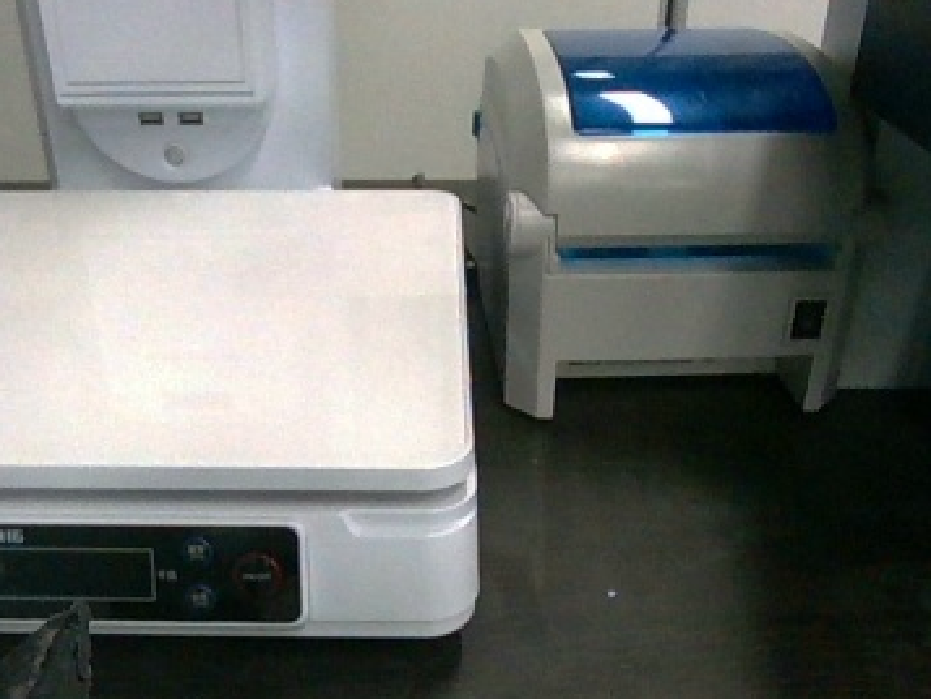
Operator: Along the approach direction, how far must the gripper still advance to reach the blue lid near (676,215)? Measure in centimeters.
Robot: 39.4 cm
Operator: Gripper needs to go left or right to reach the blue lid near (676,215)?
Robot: right
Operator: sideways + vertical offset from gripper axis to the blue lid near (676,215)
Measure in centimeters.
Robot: right: 11.0 cm, down: 9.9 cm
